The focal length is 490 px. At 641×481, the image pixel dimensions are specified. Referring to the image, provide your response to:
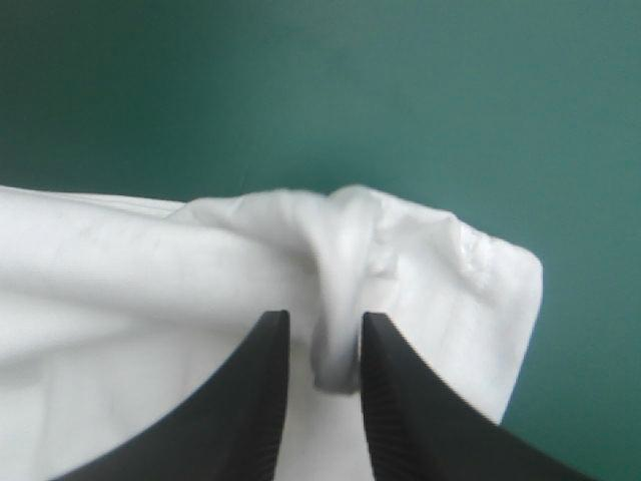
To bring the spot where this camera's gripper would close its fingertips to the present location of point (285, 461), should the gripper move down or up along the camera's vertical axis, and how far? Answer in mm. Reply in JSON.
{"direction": "down", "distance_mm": 45}

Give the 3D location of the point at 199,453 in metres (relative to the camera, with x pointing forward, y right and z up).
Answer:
(0.064, -0.015, -0.030)

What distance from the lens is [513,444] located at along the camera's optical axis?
6.8 cm

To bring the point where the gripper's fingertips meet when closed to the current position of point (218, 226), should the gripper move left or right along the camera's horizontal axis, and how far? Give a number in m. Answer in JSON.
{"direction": "left", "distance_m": 0.032}

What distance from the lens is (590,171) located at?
0.526 feet

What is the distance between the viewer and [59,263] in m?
0.15

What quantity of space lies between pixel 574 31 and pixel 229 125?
115 mm

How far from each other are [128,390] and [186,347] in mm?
26

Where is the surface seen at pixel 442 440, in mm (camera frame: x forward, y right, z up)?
(69, 17, -31)

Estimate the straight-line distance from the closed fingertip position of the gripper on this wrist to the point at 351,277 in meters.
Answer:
0.02

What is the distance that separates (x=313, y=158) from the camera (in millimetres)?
166

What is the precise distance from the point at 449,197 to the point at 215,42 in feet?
0.31

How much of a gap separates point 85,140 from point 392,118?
0.10 metres

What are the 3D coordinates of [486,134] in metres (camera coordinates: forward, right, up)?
(0.162, 0.054, 0.027)

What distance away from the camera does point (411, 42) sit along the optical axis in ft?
0.53

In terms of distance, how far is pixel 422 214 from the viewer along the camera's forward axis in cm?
15.1

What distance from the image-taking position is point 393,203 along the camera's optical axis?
151 mm

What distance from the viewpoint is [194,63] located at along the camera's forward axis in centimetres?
16.7

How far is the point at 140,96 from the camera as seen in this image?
0.17 m

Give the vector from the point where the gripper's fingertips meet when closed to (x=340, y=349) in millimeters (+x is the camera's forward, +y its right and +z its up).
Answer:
(4, 4, -1)

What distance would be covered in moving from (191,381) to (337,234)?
0.235 feet

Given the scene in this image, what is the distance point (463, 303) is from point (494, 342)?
0.053 ft
